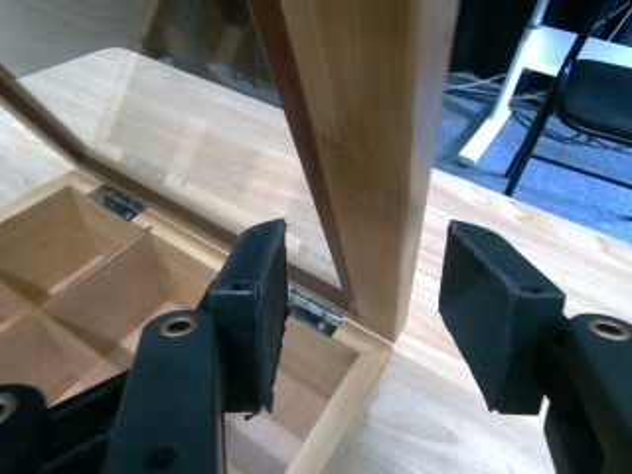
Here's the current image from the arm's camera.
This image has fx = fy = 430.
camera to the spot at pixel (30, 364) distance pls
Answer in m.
0.21 m
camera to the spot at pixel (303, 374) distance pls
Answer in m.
0.24 m
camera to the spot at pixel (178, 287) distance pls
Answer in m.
0.27 m
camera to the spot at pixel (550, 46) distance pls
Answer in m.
1.45 m
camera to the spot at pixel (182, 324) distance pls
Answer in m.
0.07 m
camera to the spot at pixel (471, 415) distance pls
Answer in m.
0.26 m
